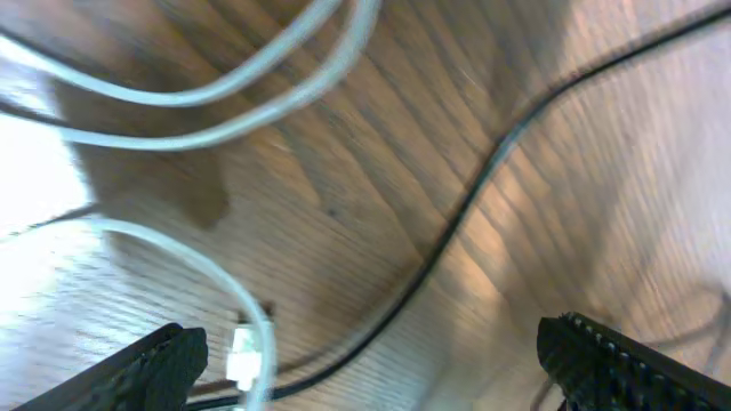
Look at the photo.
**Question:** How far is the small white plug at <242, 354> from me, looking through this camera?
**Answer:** 139 mm

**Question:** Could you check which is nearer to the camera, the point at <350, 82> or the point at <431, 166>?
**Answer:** the point at <350, 82>

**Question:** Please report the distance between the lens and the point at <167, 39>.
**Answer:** 90 mm

